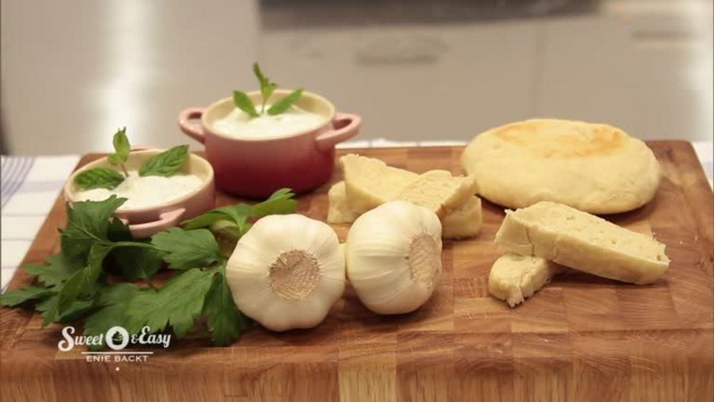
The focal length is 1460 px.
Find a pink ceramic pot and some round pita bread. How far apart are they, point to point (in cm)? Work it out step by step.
Pink ceramic pot: pixel (271, 152), depth ~ 97.7 cm
Round pita bread: pixel (563, 166), depth ~ 95.2 cm
Gap in the image plane ~ 19.1 cm
Depth gap = 97.7 - 95.2 = 2.5 cm
Total distance = sqrt(gap in the image plane**2 + depth gap**2) = sqrt(19.1**2 + 2.5**2) = 19.3 cm
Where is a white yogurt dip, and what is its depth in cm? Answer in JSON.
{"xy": [145, 190], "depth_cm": 93.0}
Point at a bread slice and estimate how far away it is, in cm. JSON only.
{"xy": [582, 242], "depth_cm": 87.5}
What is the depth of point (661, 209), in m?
0.971
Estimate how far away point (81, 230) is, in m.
0.875
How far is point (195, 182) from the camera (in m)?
0.949
